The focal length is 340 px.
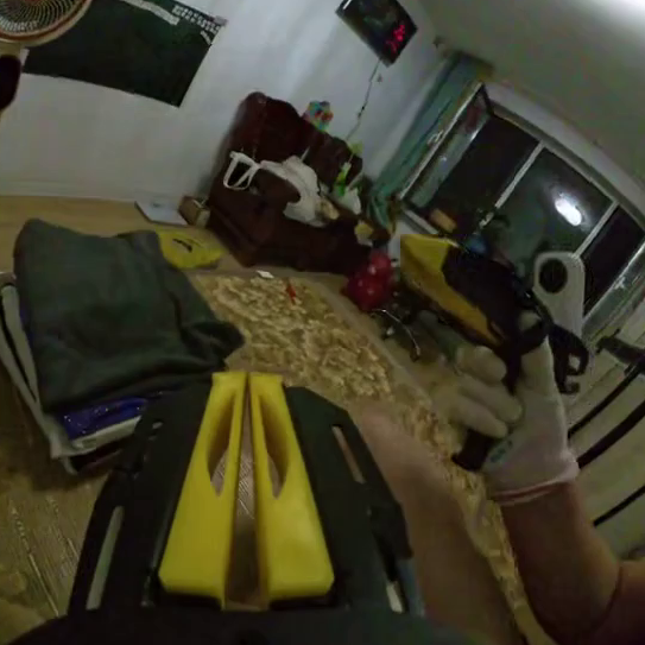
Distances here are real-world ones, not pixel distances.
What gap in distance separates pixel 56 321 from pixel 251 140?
3.820 meters

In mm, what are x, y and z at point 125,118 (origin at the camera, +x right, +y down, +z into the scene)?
(-1825, -2205, 2768)

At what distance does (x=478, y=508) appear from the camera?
1.445 m

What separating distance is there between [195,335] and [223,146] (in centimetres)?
382.2

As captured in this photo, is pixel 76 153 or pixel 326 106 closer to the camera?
pixel 76 153

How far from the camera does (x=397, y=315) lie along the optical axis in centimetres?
484.8

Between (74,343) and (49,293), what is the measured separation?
156 millimetres

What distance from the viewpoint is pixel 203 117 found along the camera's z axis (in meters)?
3.368

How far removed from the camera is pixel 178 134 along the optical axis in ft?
10.923

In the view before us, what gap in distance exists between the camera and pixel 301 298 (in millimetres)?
1968

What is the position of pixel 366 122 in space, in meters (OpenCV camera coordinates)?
(0.759, -3.010, 4.760)

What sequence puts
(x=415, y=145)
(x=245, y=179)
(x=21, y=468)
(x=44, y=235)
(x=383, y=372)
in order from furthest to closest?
(x=415, y=145) → (x=245, y=179) → (x=383, y=372) → (x=44, y=235) → (x=21, y=468)

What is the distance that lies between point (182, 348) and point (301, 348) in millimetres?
764

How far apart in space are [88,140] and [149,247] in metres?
2.896

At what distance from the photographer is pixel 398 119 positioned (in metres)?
5.023

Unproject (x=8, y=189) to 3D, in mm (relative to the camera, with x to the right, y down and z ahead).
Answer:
(-2959, -1570, 2314)

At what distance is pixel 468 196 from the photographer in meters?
5.241

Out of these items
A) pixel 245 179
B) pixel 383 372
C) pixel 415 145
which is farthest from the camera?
pixel 415 145

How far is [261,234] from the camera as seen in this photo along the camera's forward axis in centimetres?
372.6

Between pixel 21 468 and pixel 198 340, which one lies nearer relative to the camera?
pixel 21 468

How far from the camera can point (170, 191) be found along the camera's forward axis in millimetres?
3821

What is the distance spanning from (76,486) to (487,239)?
595.6cm

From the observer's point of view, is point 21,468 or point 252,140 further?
point 252,140
